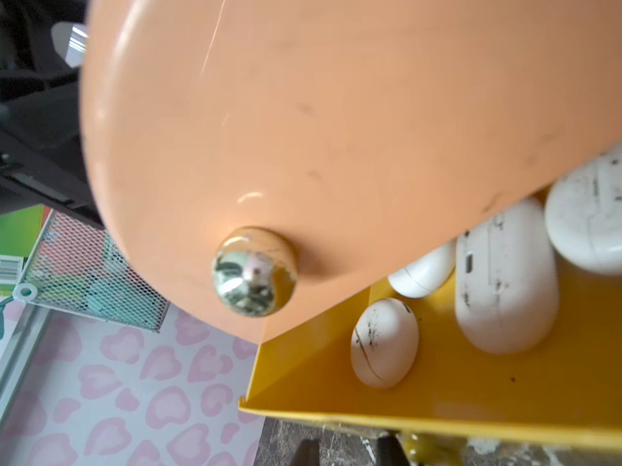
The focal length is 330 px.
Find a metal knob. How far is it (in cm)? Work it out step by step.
Pixel: (255, 270)
Opposite edges: (254, 228), (254, 317)
Size in pixels = 317 - 228 = 89 px
Physical size: about 2.0 cm
Depth = focal length * physical size / size in pixels = 330 * 2.0 / 89 = 7.4 cm
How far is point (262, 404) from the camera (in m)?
0.175
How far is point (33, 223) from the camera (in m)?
0.469
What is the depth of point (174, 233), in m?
0.080
